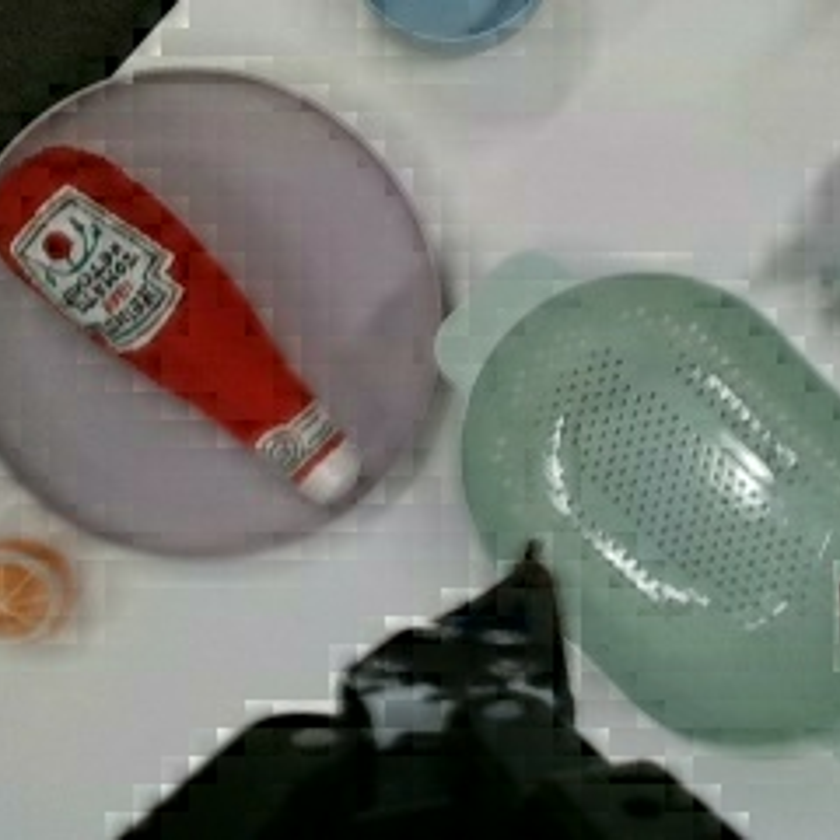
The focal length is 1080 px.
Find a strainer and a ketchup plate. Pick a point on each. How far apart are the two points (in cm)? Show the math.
Strainer: pixel (705, 509), depth ≈ 52.4 cm
Ketchup plate: pixel (117, 474), depth ≈ 56.4 cm
Offset across the image ≈ 29.9 cm
Depth offset = 56.4 - 52.4 = 4.0 cm
Straight-line distance = √(offset across the image² + depth offset²) = √(29.9² + 4.0²) = 30.2 cm
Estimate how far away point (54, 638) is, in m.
0.573
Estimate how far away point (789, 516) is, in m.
0.522
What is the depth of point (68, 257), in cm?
50.5
